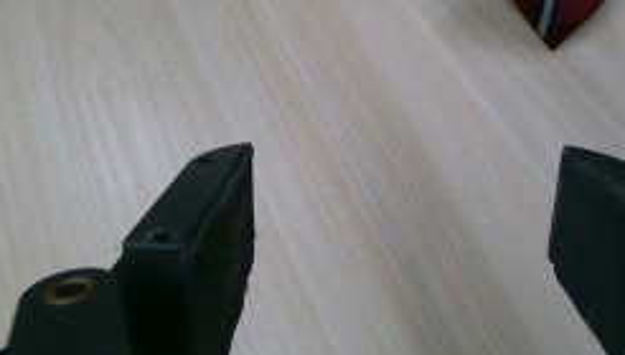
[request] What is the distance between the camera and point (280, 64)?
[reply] 20.7 centimetres.
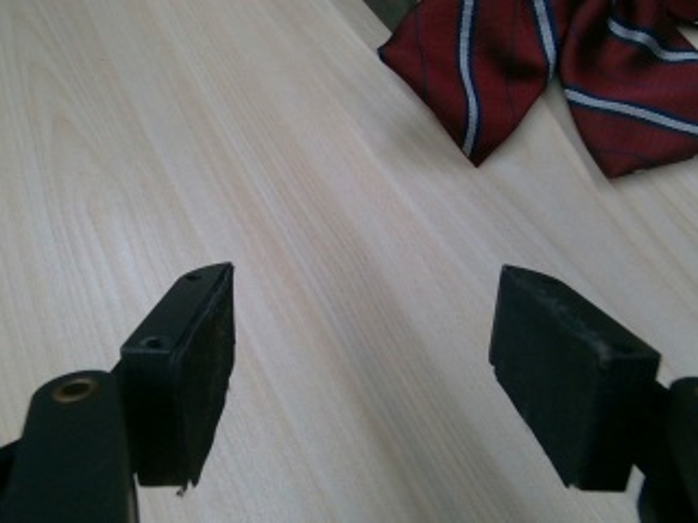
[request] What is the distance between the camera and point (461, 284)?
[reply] 18.2 centimetres.
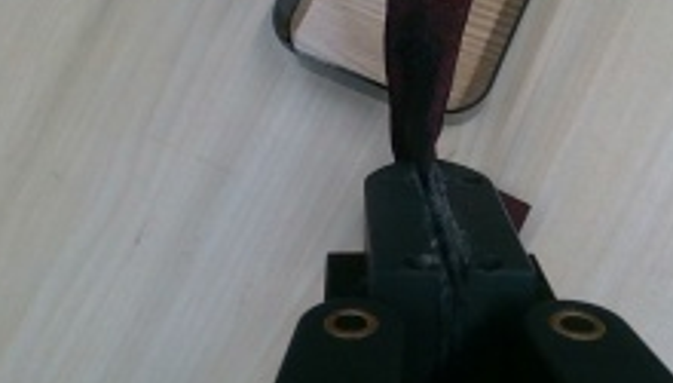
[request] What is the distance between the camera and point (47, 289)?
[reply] 31.9 centimetres.
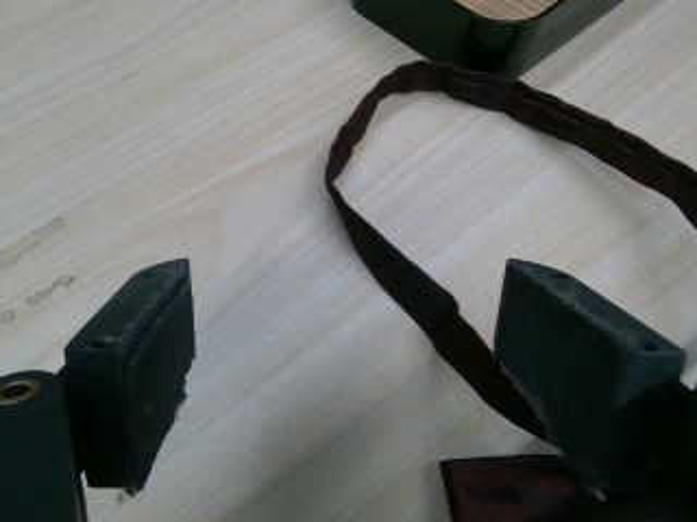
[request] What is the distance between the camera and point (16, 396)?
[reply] 6.2 centimetres.
